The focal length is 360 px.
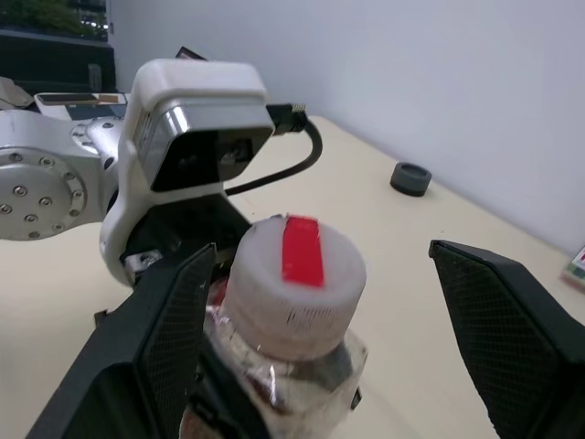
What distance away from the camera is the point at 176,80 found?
120mm

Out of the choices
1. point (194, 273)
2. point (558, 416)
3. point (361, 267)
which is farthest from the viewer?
point (361, 267)

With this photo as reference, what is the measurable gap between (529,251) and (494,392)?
1.998 feet

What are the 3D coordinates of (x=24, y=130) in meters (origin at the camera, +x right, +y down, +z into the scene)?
(-0.131, -0.044, 0.177)

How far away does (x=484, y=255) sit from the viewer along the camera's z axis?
3.30 inches

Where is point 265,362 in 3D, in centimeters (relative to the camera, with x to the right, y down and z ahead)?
(-0.7, 4.6, 11.5)

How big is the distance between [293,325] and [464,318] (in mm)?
45

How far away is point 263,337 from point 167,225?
3.30 inches

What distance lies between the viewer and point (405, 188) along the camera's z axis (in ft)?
2.146

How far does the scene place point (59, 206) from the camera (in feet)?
0.626

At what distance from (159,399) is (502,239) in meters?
0.645

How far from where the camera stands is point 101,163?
0.625 ft

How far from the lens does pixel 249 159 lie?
0.157 meters

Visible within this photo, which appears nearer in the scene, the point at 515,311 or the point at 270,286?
the point at 515,311

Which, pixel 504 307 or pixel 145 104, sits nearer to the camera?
pixel 504 307

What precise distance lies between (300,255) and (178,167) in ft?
0.198

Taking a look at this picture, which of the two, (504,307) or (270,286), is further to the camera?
(270,286)

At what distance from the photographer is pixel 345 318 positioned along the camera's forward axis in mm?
111

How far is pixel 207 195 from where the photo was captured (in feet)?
0.588

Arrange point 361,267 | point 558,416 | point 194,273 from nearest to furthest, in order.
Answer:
point 558,416 → point 194,273 → point 361,267

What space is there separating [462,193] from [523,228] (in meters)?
0.121

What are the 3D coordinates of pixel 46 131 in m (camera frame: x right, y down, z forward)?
(-0.125, -0.045, 0.185)

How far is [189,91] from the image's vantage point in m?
0.122
